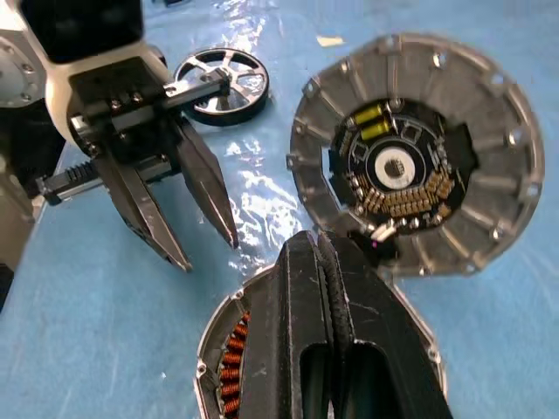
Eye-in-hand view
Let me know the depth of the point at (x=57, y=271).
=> 0.213 m.
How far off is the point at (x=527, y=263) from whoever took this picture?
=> 0.174 m.
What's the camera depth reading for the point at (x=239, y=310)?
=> 0.155 m.
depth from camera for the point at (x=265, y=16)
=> 0.394 m.
